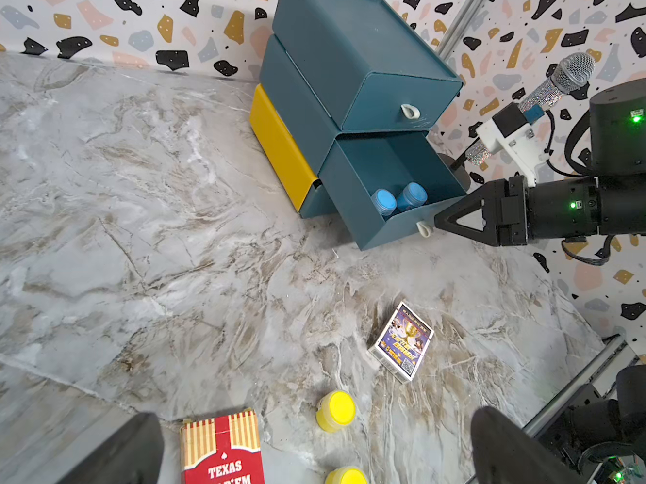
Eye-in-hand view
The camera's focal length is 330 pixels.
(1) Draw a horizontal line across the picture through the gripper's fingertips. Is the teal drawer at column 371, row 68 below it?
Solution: No
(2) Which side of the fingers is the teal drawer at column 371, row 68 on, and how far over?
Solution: Right 5.7 centimeters
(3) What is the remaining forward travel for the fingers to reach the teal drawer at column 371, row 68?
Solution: 31.3 centimeters
